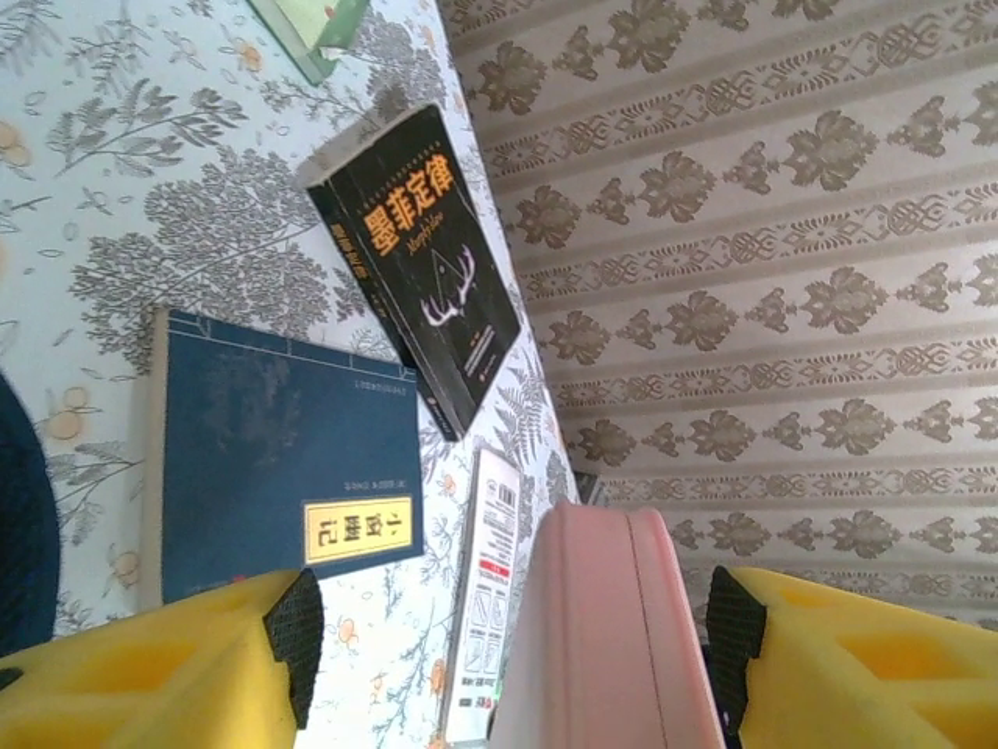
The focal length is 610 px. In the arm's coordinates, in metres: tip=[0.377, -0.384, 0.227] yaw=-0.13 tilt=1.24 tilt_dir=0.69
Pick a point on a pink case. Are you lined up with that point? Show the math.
Pink case: pixel (616, 642)
Going straight down, the gripper lands at: (30, 591)
Error right in the image ≈ 0.021 m
Error up in the image ≈ -0.008 m
Image right, in the arm's axes = (cos(yaw), sin(yaw)) = (cos(-0.13), sin(-0.13)) = (0.992, -0.130)
Image up, in the arm's axes = (-sin(yaw), cos(yaw)) = (0.130, 0.992)
Move = error right · image right + error up · image up = 0.021 · (0.992, -0.130) + (-0.008) · (0.130, 0.992) = (0.020, -0.011) m
Goal = tip + move = (0.377, -0.384) + (0.020, -0.011) = (0.397, -0.395) m
Length of the move = √(0.020² + (-0.011)²) = 0.023 m
Lined up (within 0.02 m)? 0.023 ≥ 0.02, so no
